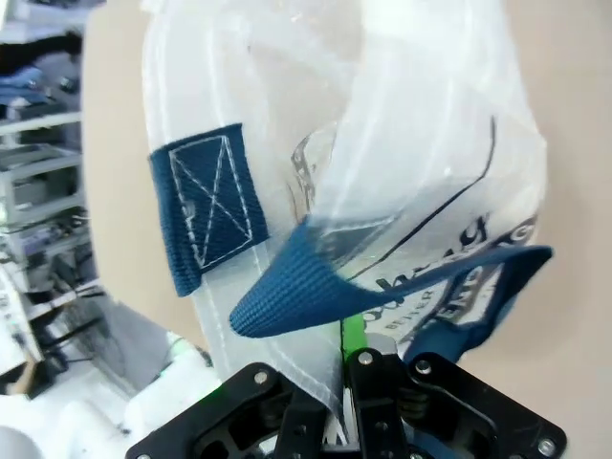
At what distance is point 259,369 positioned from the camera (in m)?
0.098

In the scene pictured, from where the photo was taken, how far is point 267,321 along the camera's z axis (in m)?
0.092

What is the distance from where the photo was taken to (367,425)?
76mm

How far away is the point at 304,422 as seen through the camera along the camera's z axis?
8.0 cm

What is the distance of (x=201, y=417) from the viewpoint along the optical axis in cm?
8.3

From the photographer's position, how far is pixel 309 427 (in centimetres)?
7.9
